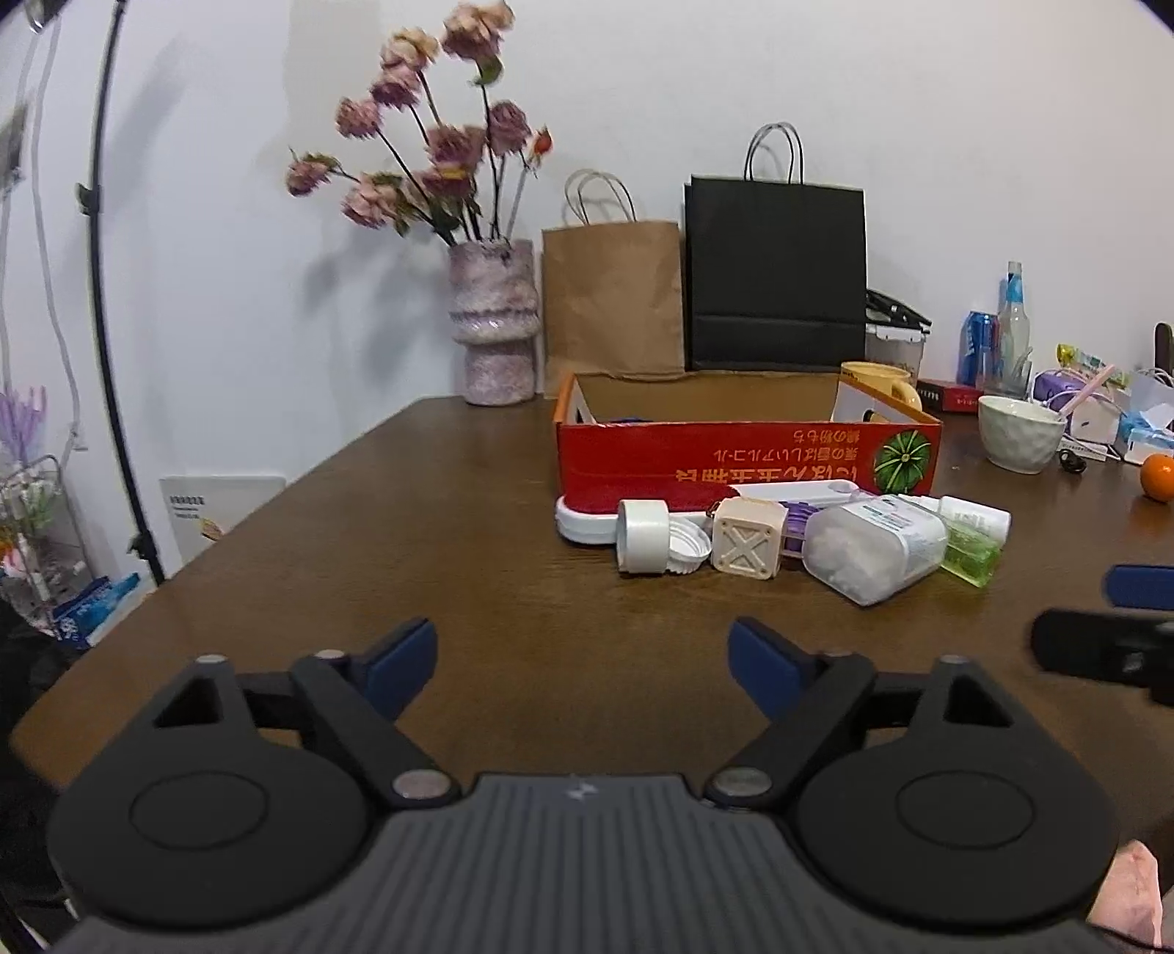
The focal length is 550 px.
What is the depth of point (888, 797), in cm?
5.1
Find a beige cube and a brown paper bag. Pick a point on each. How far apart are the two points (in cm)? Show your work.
Beige cube: pixel (748, 547), depth ~ 32.3 cm
Brown paper bag: pixel (612, 301), depth ~ 75.9 cm
Gap across the image ~ 31.2 cm
Depth gap = 75.9 - 32.3 = 43.6 cm
Straight-line distance = sqrt(gap across the image**2 + depth gap**2) = sqrt(31.2**2 + 43.6**2) = 53.6 cm
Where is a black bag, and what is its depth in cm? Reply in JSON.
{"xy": [774, 279], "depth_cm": 67.9}
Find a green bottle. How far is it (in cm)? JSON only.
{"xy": [972, 558], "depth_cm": 28.8}
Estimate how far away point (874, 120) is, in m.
0.647
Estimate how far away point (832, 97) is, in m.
0.644
